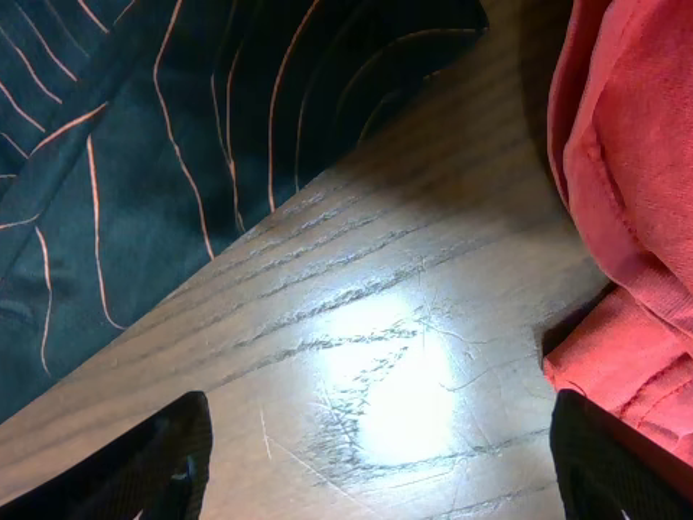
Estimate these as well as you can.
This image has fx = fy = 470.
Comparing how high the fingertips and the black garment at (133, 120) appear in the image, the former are lower.
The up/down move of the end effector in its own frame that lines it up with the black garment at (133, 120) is 5.3 cm up.
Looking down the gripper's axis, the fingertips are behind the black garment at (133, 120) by 5.3 cm.
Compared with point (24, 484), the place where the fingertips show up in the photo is higher.
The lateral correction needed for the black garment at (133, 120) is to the left.
